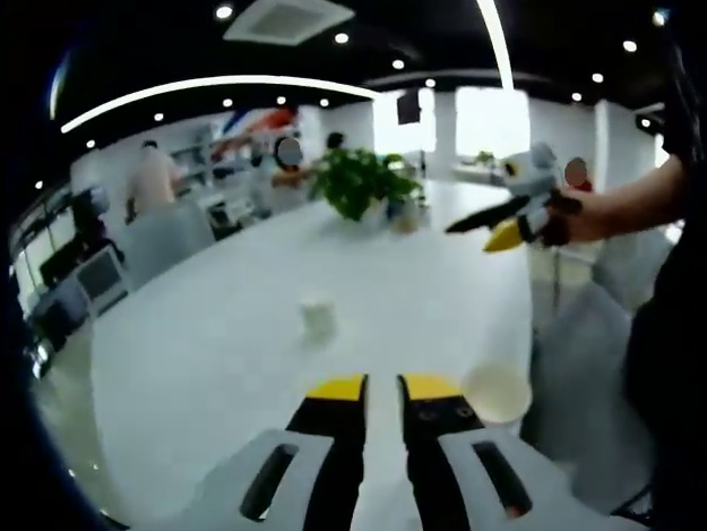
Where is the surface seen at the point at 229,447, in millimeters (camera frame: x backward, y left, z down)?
(-231, 184, 250)

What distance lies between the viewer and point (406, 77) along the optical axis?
3909 mm

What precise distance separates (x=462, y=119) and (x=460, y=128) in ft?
0.732

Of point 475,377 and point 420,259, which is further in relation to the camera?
point 420,259

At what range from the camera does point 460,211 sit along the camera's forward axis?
1.057 meters

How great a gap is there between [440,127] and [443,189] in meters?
4.181

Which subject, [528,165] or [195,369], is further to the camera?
[195,369]

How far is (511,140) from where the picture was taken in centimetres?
375.1

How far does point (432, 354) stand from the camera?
359 mm

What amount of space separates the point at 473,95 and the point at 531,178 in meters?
5.557

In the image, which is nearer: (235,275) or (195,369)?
(195,369)

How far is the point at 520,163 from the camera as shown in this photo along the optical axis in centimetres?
23.9

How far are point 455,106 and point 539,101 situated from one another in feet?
6.401

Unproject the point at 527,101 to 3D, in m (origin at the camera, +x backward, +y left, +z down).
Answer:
(-3.126, -3.484, -3.507)

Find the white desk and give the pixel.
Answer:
(217, 333)

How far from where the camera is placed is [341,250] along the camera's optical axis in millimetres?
758

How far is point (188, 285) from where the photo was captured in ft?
2.196

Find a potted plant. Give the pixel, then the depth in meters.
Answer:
(359, 182), 0.734 meters

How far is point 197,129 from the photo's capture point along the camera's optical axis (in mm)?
3559
